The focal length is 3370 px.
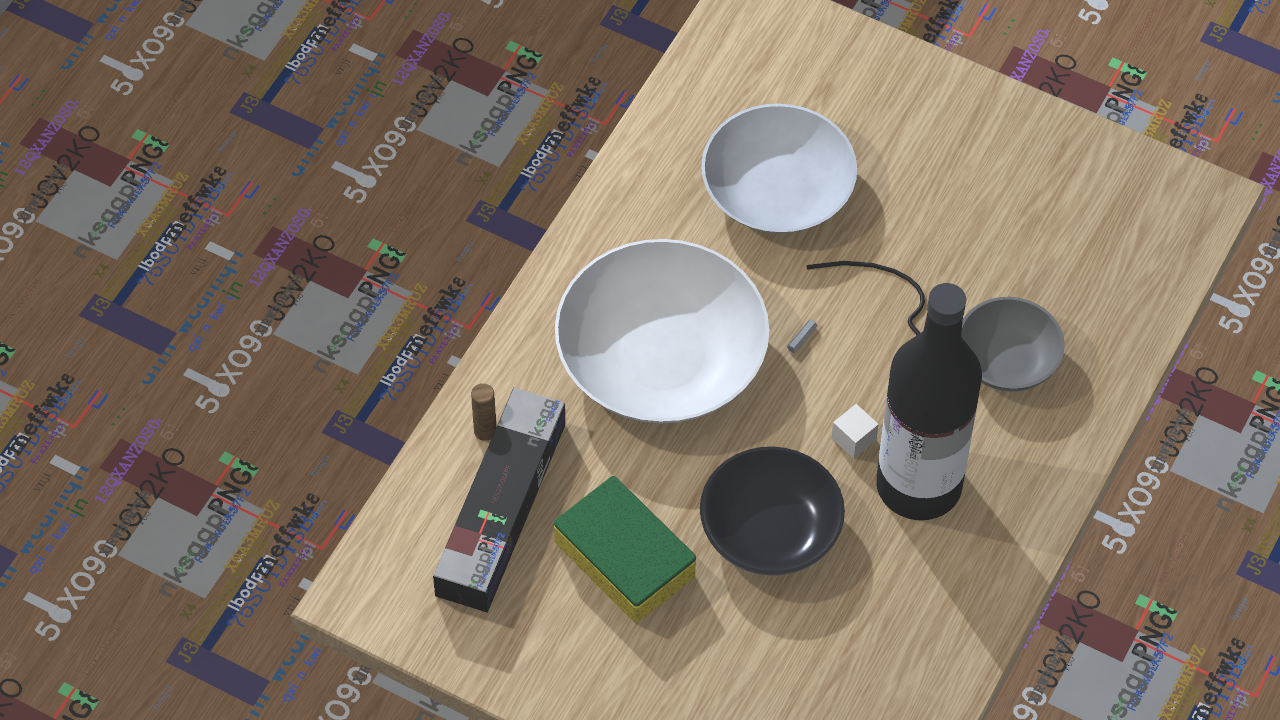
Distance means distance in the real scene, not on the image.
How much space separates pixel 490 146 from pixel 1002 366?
1.26 meters

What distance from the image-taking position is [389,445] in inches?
154.01

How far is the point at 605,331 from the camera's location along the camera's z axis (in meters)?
3.03

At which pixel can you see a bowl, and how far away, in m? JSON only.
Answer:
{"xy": [772, 510], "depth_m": 2.935}

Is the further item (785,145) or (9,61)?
(9,61)

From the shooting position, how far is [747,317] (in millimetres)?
3013

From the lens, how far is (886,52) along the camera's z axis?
3.20m

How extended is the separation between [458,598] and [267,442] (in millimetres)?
1074

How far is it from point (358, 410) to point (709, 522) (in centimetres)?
109.9

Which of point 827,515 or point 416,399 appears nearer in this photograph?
point 827,515

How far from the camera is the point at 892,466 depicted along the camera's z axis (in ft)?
9.46

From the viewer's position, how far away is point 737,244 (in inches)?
121.39

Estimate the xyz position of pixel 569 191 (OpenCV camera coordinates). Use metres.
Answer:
(-0.086, -0.205, 4.097)

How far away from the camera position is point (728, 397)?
2.96m

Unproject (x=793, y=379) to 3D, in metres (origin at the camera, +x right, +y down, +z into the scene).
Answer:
(0.137, 0.017, 3.009)

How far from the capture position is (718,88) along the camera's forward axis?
317.4cm

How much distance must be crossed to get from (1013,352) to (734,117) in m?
0.34

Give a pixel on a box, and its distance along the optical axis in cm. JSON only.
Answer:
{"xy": [499, 500], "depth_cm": 289.9}
